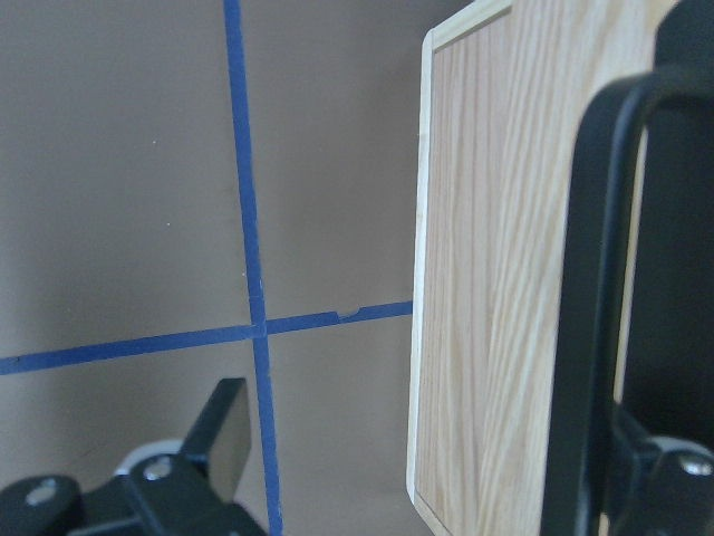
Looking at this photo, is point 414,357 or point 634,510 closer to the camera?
point 634,510

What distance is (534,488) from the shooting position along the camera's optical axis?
24.2 centimetres

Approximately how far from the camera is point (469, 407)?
0.994 ft

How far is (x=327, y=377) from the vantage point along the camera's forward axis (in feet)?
1.194

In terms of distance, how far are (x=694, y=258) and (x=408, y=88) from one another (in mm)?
251

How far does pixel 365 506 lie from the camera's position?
15.31 inches

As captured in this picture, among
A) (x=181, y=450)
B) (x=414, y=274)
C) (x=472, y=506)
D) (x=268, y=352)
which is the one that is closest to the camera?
(x=181, y=450)

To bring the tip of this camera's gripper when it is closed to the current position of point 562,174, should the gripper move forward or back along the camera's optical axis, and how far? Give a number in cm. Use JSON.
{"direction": "forward", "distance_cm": 6.0}

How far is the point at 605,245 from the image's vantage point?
0.115 metres

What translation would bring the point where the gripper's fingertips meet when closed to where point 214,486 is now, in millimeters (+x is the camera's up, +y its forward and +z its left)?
(-7, -50, 43)

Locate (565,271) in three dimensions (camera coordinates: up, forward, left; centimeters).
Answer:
(-0.1, 12.5, -4.8)

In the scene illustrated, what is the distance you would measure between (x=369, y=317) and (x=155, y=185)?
0.536 ft

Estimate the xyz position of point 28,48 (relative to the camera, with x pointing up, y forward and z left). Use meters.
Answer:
(0.117, 0.279, 0.182)

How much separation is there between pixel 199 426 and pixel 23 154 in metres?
0.245

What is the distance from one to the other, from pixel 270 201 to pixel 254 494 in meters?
0.200

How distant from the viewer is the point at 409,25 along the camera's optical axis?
0.347 meters

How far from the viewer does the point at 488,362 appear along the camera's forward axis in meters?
0.282

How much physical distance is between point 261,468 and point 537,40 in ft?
1.011

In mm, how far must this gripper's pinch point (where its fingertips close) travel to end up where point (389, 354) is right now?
220

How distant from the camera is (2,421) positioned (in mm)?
302

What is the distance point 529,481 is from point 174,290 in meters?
0.227

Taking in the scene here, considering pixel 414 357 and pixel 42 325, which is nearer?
pixel 42 325

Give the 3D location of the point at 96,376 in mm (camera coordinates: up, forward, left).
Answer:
(-67, 315, 163)

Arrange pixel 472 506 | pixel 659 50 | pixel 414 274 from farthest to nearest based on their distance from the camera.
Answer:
pixel 414 274 → pixel 472 506 → pixel 659 50

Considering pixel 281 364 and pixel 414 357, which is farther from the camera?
pixel 414 357

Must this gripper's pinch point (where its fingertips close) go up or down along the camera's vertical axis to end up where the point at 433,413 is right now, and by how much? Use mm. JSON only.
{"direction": "down", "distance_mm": 59}

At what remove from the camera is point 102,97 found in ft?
0.966
